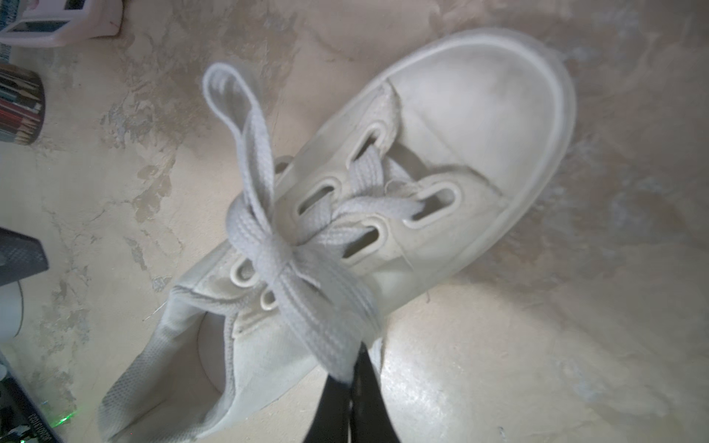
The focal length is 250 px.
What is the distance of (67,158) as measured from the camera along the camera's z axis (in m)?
0.28

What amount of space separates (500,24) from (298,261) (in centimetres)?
15.5

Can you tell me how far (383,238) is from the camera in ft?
0.32

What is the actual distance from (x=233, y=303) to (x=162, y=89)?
22.7 centimetres

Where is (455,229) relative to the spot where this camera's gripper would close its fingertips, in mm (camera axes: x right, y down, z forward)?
(41, -46, 1)

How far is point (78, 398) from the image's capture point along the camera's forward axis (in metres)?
0.28

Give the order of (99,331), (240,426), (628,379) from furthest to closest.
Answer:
(99,331), (240,426), (628,379)

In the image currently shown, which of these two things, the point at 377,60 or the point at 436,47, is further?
the point at 377,60

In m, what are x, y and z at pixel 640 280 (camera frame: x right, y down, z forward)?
(0.135, 0.027, 0.115)

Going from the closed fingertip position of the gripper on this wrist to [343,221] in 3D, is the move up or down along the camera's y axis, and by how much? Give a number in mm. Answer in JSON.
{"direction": "up", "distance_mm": 49}

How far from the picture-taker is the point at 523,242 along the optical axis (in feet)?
0.43

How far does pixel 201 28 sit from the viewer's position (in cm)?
20.6

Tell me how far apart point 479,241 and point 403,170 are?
40 mm

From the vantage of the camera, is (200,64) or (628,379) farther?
(200,64)

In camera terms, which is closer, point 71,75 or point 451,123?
point 451,123

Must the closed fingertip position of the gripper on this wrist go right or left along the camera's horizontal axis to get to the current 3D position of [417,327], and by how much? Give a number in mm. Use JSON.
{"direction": "right", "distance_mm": 41}

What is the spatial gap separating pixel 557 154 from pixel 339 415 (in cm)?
10.7

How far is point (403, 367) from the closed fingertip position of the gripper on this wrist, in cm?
7.7

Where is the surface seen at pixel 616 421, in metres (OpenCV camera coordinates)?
(0.128, 0.092, 0.120)

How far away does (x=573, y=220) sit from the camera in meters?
0.12

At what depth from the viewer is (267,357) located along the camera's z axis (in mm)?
97

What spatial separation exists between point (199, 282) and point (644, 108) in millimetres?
207

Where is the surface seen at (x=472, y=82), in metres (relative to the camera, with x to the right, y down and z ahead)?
(0.045, -0.047, 0.092)

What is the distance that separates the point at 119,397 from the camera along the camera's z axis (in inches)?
4.30

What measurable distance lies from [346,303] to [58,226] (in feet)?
1.28

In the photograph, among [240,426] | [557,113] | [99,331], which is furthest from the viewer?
[99,331]

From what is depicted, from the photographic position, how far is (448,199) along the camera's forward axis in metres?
0.10
